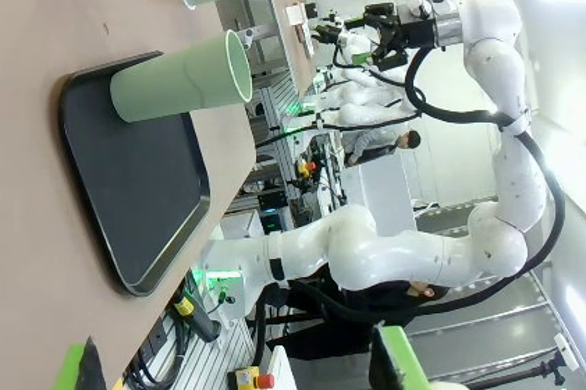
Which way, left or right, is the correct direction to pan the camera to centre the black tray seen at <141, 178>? Left
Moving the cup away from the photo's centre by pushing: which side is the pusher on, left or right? Right
